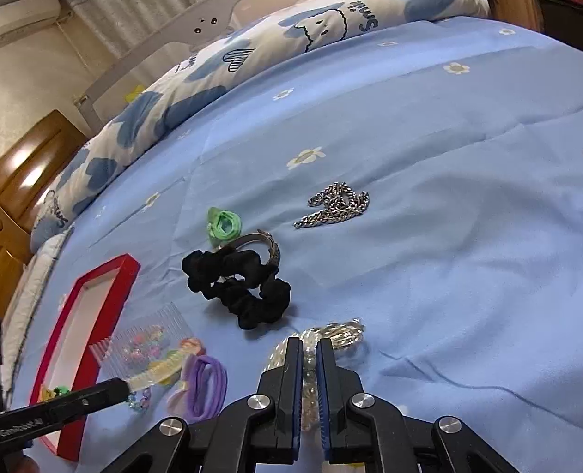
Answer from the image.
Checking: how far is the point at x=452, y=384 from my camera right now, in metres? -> Close to 0.104 metres.
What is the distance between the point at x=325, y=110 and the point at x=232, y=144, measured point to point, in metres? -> Close to 0.169 metres.
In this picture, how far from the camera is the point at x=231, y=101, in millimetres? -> 706 millimetres.
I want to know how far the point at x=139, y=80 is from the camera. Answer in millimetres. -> Roughly 1317 millimetres.
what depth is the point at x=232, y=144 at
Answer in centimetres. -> Depth: 47.0 centimetres.
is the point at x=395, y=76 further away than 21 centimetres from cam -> Yep.
